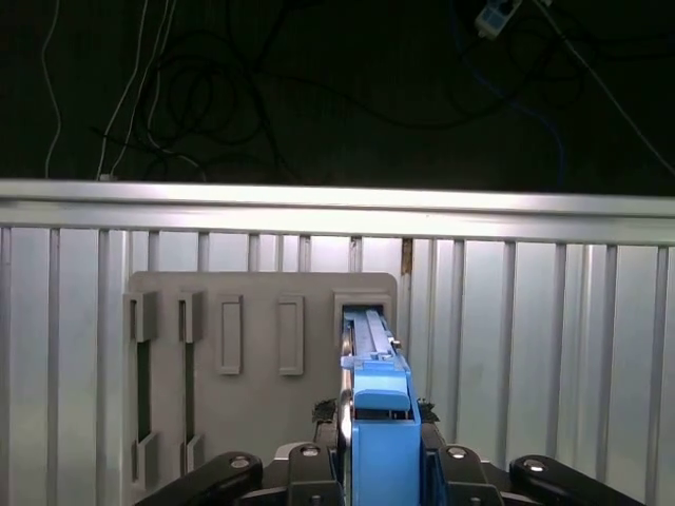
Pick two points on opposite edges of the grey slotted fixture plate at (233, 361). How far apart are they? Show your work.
Physical span ≈ 14.1 cm
Edge pixels: (260, 273), (260, 455)
Span in the image = 455 - 273 = 182 px
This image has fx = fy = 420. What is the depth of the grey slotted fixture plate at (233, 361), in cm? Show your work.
Distance from the camera = focal length · physical span / span in the image = 420 · 14.1 / 182 = 32.5 cm
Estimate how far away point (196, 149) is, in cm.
115.2
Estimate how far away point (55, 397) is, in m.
0.329
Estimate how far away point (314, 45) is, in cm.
112.5
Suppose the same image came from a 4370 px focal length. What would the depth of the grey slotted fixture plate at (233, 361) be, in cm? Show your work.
Distance from the camera = focal length · physical span / span in the image = 4370 · 14.1 / 182 = 338.6 cm
